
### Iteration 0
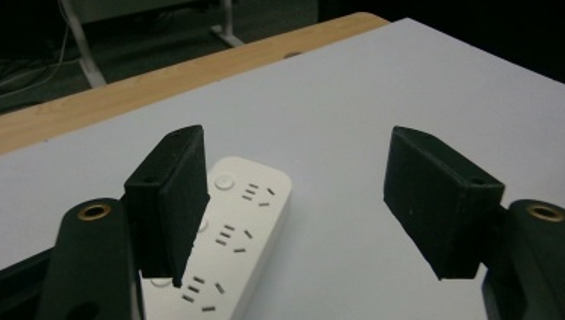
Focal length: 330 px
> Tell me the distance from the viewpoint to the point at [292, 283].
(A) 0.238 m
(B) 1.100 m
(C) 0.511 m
(A) 0.238 m
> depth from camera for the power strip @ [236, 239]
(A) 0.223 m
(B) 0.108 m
(A) 0.223 m

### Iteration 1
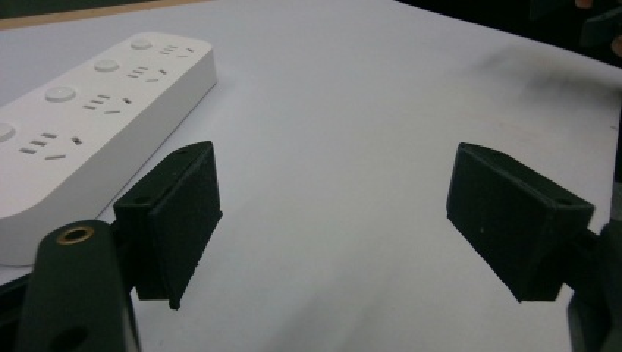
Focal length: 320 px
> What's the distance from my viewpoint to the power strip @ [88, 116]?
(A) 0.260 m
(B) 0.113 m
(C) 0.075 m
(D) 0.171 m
(D) 0.171 m
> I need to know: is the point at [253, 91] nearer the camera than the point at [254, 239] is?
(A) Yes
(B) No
(B) No
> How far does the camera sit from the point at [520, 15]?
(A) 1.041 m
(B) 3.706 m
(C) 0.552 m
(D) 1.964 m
(C) 0.552 m
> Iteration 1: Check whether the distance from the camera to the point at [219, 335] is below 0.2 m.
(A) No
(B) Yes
(B) Yes
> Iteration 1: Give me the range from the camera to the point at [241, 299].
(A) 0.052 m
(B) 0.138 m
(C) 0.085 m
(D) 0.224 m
(B) 0.138 m
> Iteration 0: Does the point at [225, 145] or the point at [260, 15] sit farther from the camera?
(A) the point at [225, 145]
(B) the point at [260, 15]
(B) the point at [260, 15]
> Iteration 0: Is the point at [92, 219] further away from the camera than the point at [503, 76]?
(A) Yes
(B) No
(B) No
